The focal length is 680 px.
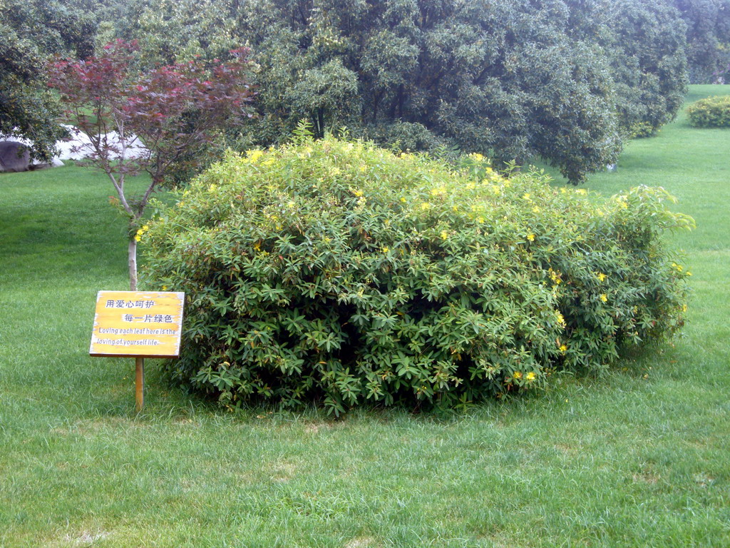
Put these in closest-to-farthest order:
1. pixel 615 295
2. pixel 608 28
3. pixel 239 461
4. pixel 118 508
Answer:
pixel 118 508, pixel 239 461, pixel 615 295, pixel 608 28

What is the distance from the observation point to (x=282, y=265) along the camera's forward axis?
17.7 ft

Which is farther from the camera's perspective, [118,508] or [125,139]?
[125,139]

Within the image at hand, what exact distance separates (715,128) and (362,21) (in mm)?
32472

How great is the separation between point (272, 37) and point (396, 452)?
12948 millimetres

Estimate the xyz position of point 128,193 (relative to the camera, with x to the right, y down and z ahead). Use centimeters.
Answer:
(-772, -264, 2219)

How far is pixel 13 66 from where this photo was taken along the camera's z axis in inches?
498

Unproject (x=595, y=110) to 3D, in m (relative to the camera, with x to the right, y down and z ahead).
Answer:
(5.50, -3.90, 16.20)

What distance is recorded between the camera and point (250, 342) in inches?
209

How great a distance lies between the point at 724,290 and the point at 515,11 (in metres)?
8.87

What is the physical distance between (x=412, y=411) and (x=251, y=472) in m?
1.71

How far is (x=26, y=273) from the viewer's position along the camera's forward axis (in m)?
12.8

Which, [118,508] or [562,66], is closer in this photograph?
[118,508]

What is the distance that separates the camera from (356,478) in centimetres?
413

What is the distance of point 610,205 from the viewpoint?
22.9ft

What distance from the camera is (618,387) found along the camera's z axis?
5.99 m

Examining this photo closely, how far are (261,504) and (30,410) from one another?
2710 mm

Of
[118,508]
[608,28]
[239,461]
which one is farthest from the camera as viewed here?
[608,28]

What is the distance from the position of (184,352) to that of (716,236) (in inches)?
539

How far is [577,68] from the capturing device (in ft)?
54.6

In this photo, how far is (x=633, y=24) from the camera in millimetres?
28906

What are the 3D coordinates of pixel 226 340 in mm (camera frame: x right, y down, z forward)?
(-1119, 532, 5480)
